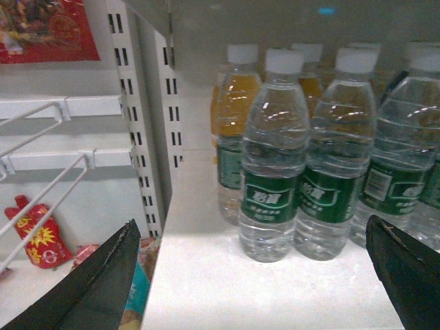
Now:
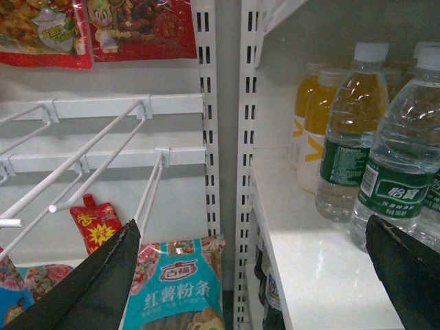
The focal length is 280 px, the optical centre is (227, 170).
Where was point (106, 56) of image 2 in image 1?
[13, 57]
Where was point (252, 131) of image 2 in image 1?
[179, 133]
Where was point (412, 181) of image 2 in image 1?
[271, 186]
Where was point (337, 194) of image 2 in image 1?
[229, 197]
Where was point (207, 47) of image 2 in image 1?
[123, 48]
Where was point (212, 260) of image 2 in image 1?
[146, 261]
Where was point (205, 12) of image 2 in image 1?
[117, 14]
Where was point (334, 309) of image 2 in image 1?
[194, 314]
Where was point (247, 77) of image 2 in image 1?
[167, 78]
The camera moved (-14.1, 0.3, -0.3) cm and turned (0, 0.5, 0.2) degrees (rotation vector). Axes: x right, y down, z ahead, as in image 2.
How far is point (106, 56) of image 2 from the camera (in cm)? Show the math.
In image 1: (13, 57)
Lens distortion: small
Corrected for the turn = (13, 57) rotated by (0, -0.5, -0.2) degrees = (9, 57)
Shift in x = 9 − 106 = -97 px
Pixels from centre = 9 − 227 = -218 px
Depth = (focal length × move right − pixels from centre × move ahead) / shift = (280 × (-14.1) − (-218) × (-0.3)) / (-97) = (-3948 − 65.4) / (-97) = -4013.4 / (-97) = 41.4 cm
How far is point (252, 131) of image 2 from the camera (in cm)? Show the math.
In image 1: (179, 133)
Lens distortion: small
Corrected for the turn = (179, 133) rotated by (0, -0.5, -0.2) degrees = (176, 133)
Shift in x = 176 − 252 = -76 px
Pixels from centre = 176 − 227 = -51 px
Depth = (focal length × move right − pixels from centre × move ahead) / shift = (280 × (-14.1) − (-51) × (-0.3)) / (-76) = (-3948 − 15.3) / (-76) = -3963.3 / (-76) = 52.1 cm
